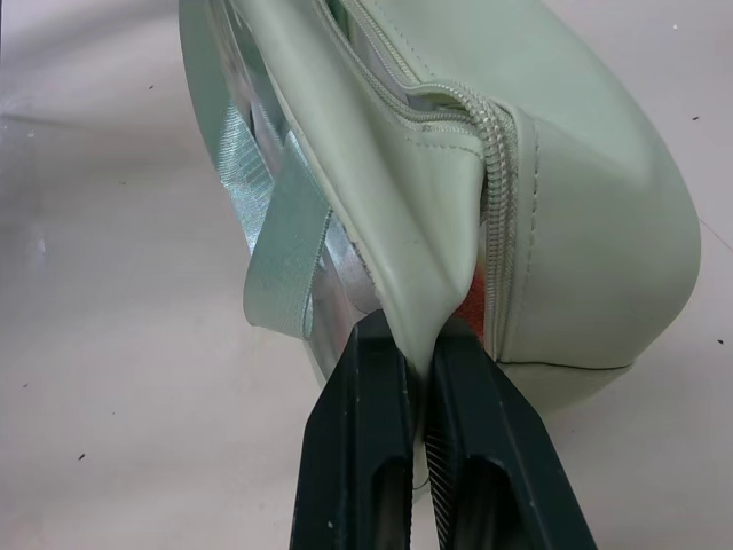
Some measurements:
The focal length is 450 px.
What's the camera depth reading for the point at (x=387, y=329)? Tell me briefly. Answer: Maybe 7.7 centimetres.
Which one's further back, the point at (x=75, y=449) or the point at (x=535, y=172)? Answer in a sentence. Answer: The point at (x=75, y=449) is deeper.
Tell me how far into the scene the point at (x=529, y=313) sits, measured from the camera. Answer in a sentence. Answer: Its depth is about 9.4 centimetres.
